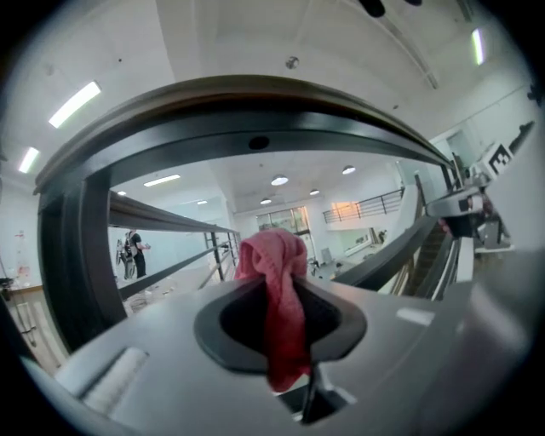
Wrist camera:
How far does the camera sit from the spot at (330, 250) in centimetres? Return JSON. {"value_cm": 749.5}
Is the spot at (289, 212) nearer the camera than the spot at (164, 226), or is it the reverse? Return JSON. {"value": "spot at (164, 226)"}
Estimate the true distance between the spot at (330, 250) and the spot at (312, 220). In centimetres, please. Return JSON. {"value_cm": 230.4}
